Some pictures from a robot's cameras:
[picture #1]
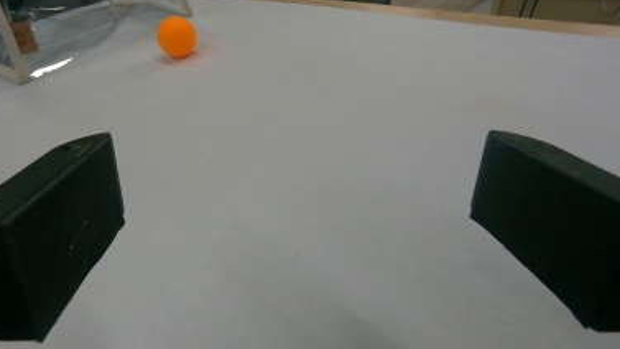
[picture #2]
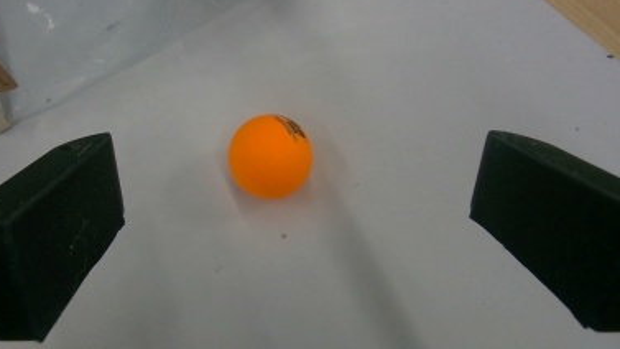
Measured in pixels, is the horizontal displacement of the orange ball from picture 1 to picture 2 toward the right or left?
right
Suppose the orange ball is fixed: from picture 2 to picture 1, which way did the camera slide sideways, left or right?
right
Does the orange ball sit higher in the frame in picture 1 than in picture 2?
yes
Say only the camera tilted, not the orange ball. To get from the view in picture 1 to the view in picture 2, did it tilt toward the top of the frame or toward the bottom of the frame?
toward the top of the frame
